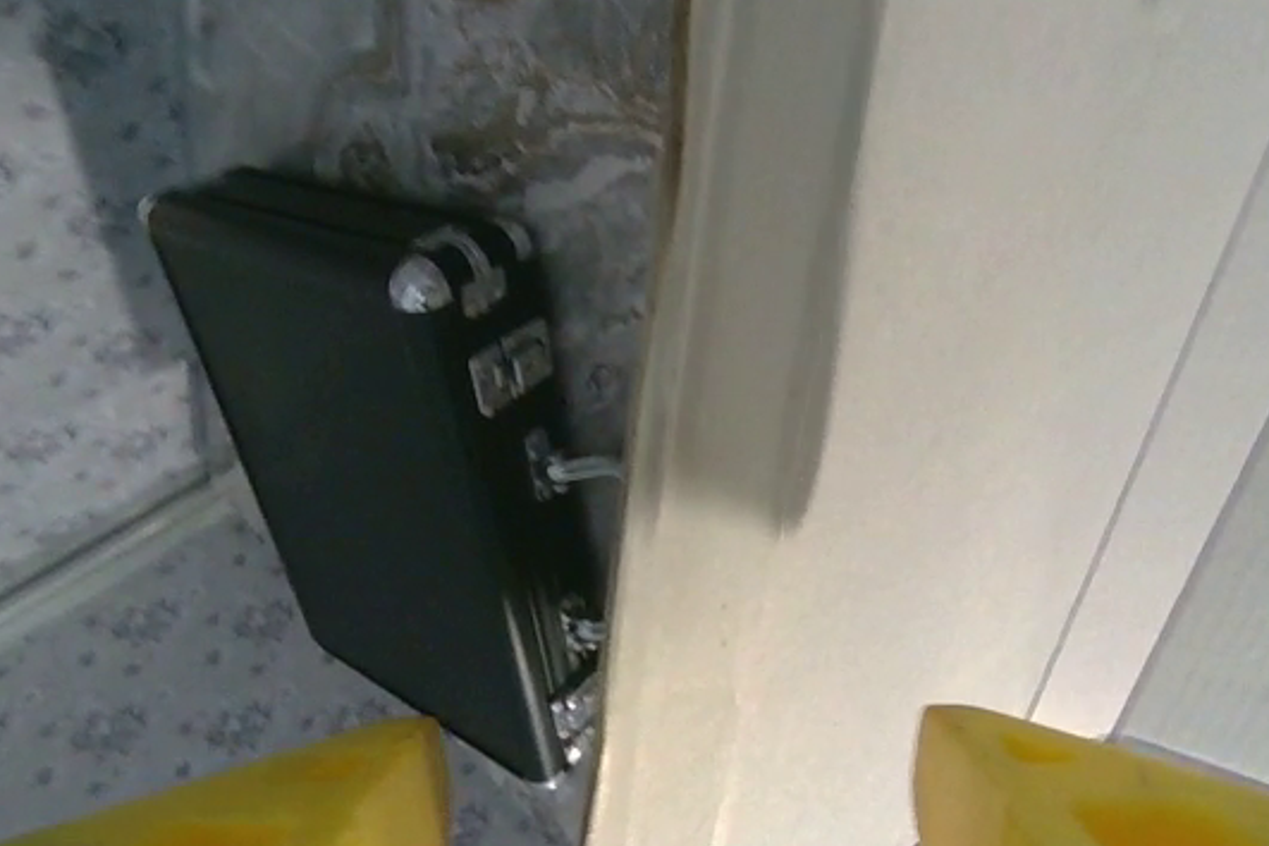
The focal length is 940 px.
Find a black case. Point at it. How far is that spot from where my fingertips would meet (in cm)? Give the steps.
Where the fingertips would meet: at (683, 758), depth ≈ 9.3 cm
Black case: at (362, 524), depth ≈ 44.9 cm
Forward = object depth - fingertip depth = 44.9 - 9.3 = 35.6 cm
Right of the fingertips ≈ -15.0 cm
Down from the fingertips ≈ 2.2 cm
Straight-line distance = √(forward² + right² + down²) = √(35.6² + (-15.0)² + 2.2²) = 38.7 cm
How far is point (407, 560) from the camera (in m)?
0.437
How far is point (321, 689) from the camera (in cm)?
73.9
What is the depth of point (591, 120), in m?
0.328
